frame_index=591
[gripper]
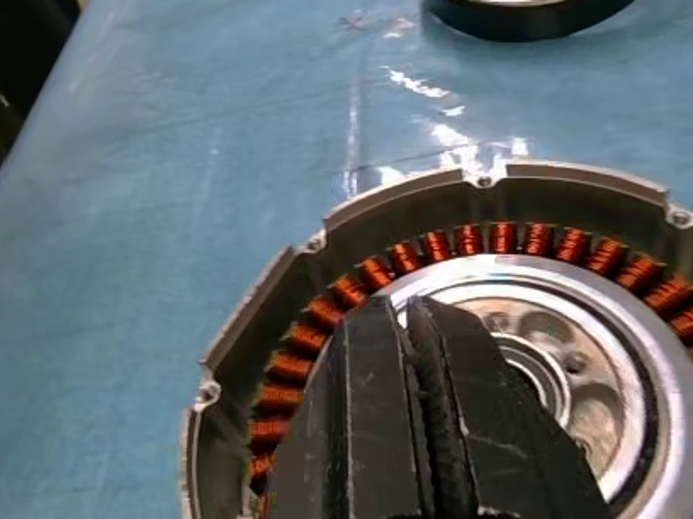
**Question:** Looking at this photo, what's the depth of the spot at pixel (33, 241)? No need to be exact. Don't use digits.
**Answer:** twenty centimetres

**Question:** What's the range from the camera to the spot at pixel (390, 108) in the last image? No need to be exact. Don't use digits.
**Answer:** twenty centimetres

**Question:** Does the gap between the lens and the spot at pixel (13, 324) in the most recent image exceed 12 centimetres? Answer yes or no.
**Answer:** yes

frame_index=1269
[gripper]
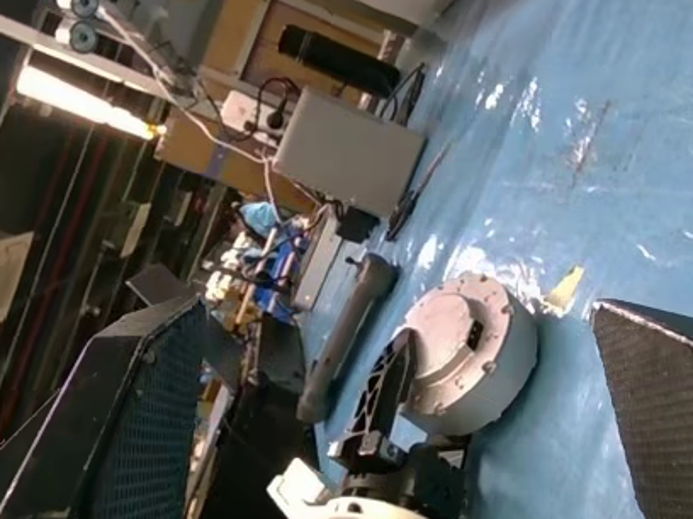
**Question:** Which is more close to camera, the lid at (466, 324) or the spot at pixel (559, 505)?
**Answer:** the spot at pixel (559, 505)

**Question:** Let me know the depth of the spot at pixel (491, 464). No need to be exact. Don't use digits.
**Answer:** thirty-three centimetres

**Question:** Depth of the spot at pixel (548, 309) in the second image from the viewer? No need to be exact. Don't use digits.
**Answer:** thirty-four centimetres

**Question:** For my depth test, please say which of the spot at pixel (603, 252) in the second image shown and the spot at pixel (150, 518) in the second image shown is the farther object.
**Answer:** the spot at pixel (603, 252) in the second image shown

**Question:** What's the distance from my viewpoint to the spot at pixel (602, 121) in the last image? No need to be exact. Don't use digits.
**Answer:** thirty-five centimetres

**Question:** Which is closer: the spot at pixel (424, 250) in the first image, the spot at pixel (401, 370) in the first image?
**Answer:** the spot at pixel (401, 370) in the first image

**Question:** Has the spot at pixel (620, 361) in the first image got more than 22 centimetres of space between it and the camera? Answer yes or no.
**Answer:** no

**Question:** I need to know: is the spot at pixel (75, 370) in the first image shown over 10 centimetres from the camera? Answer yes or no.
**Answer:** yes

